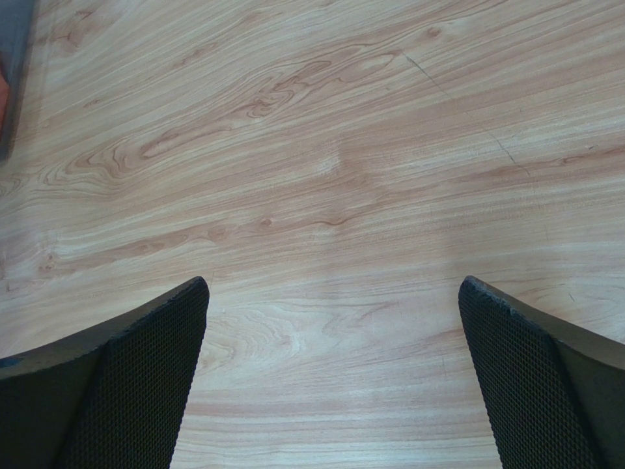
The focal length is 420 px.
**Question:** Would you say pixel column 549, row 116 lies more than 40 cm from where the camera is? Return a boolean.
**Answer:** False

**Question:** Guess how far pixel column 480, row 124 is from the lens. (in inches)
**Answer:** Looks like 10.2 in.

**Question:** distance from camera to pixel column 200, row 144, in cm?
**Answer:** Roughly 37.7 cm.

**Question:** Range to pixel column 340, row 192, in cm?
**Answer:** That's 30.0 cm.

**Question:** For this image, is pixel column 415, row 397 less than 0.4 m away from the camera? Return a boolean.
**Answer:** True

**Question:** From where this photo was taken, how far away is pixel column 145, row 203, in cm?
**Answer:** Estimated at 39.9 cm.

